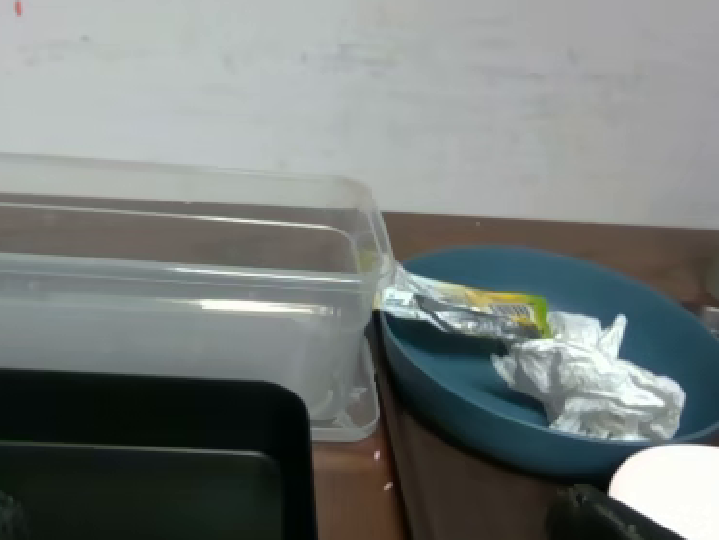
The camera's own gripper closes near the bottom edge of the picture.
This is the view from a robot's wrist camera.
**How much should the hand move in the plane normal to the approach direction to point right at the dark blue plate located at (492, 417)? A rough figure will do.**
Shift 10 cm to the right and 11 cm down.

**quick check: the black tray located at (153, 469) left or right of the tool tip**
left

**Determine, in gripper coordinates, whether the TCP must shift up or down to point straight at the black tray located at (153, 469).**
In the end effector's frame, pointing straight at the black tray located at (153, 469) requires the gripper to move down.

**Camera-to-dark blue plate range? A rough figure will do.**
The dark blue plate sits about 30 cm away.

